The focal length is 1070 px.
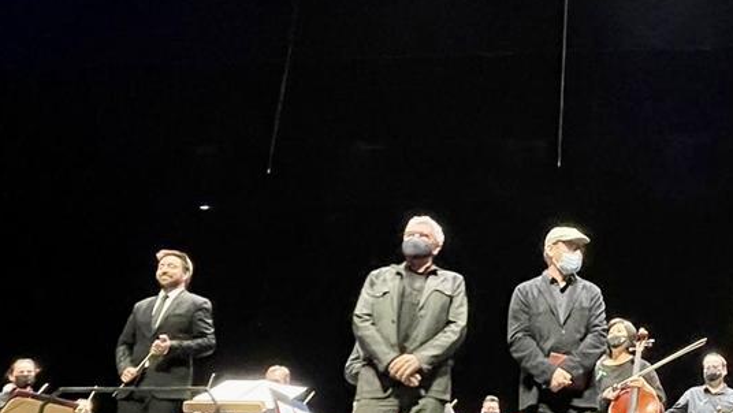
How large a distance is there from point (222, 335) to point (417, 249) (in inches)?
289

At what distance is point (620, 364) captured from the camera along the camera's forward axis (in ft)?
20.7

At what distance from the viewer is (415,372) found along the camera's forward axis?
435 cm

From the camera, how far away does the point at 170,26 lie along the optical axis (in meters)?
9.30

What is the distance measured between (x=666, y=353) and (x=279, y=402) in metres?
6.29

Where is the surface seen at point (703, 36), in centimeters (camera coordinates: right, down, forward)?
(281, -143, 859)

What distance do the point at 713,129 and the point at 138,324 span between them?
5920mm

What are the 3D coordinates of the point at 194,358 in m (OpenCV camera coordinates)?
(-0.85, 0.77, 5.65)

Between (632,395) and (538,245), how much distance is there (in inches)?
258

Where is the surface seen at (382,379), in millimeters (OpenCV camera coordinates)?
(73, 710, 4452)

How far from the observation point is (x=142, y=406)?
5536 mm

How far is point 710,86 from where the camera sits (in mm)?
9086

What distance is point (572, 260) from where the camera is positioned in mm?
4514

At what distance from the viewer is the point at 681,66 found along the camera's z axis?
892 centimetres

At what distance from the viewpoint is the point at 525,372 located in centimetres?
441

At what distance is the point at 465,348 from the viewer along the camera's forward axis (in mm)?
11374
